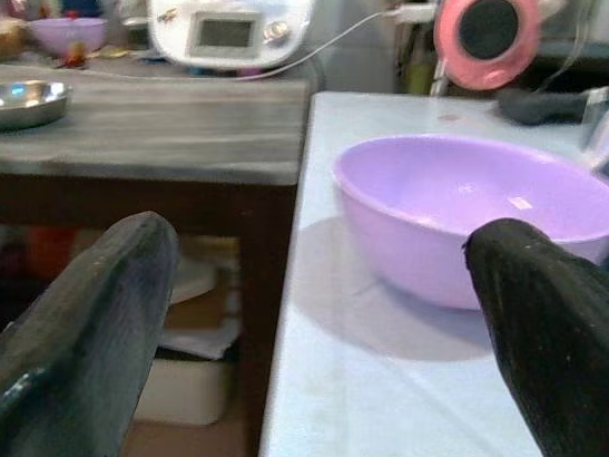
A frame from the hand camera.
Prompt: Quick check: how far is the lilac plastic bowl @ (482,212) from the spot at pixel (53,76) (cm)? Roughly is fine. Leave out the unit.
Response: 74

Prompt: Can you tell how far the lilac plastic bowl @ (482,212) is from the camera (cm)? Roughly is fine. Leave out the unit.
Response: 27

Prompt: Estimate how far from the lens the spot at pixel (53,76) is. Answer in cm. Roughly is fine. Leave out the unit.
Response: 73

Prompt: Give me the range from the camera to the spot at pixel (342,331). Answer in cm. Roughly is fine. Leave out the unit.
Response: 23

Prompt: the spot at pixel (266,183) further than 29 centimetres from cam
Yes or no?
Response: Yes.

